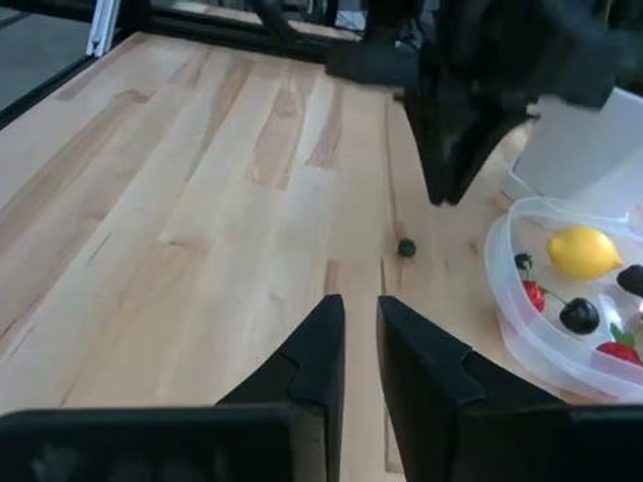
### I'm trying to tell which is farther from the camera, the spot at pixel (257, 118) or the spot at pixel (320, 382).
the spot at pixel (257, 118)

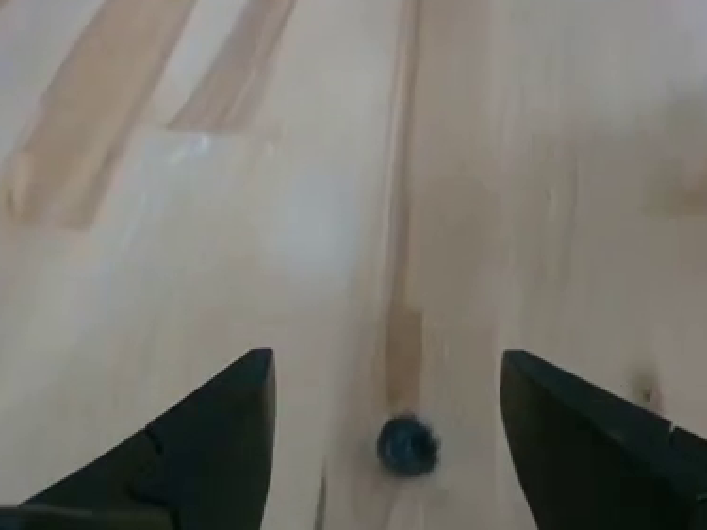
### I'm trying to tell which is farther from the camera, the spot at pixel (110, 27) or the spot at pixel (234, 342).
the spot at pixel (110, 27)

